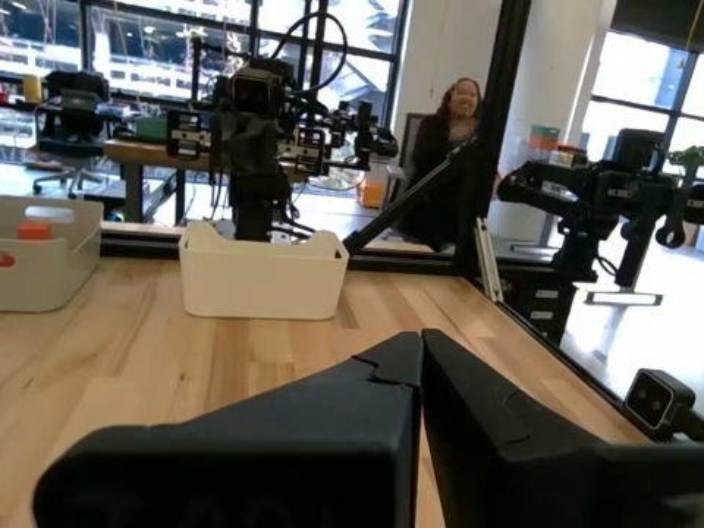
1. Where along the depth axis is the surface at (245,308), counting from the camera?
57 centimeters
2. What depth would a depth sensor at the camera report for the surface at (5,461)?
33 centimeters
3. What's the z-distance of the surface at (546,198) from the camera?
94 centimeters
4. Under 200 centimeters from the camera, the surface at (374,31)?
no
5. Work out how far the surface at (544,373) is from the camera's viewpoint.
54 centimeters
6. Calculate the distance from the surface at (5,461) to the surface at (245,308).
28 centimeters
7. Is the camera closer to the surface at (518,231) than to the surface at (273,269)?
no
